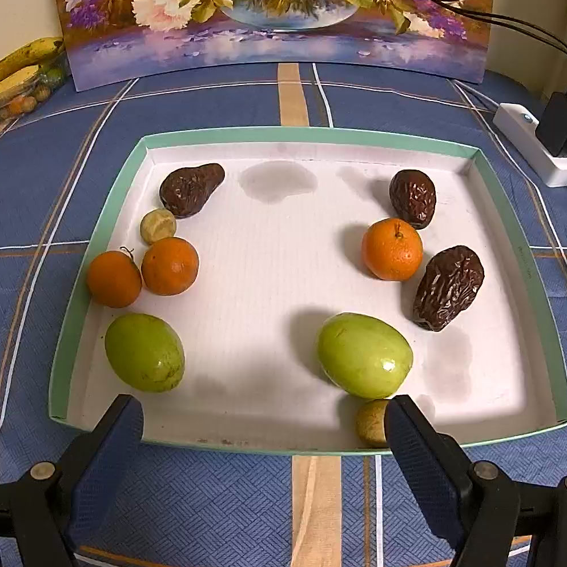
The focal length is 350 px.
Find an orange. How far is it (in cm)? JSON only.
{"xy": [391, 246], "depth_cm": 19.1}
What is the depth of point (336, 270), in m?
0.220
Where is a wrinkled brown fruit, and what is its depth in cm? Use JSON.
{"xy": [184, 192], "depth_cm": 22.6}
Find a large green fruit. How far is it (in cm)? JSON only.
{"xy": [362, 354], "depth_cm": 15.8}
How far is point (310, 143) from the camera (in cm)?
26.2
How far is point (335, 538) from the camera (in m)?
0.147
